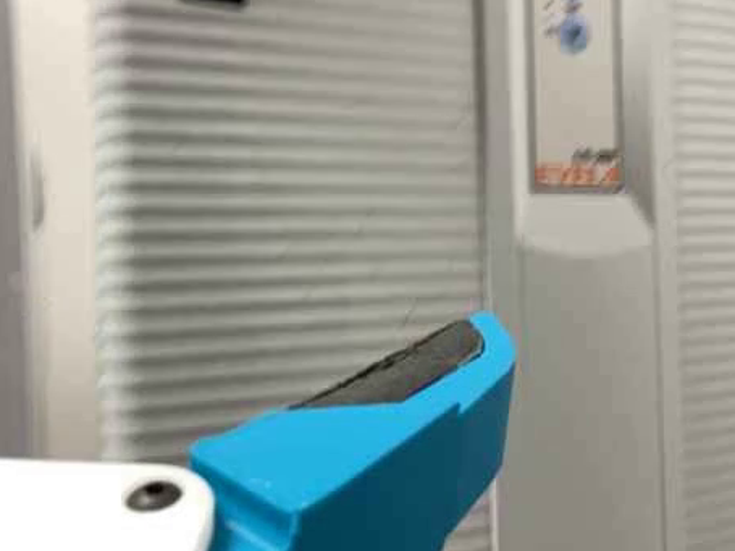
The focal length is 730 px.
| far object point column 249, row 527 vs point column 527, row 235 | point column 527, row 235 |
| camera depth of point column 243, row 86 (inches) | 6.8 |
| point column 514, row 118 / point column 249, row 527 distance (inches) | 5.7 |
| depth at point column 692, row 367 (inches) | 8.0 |
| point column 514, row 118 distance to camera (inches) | 7.5 |
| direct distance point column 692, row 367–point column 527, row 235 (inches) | 2.4 |
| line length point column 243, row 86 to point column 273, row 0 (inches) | 0.9 |
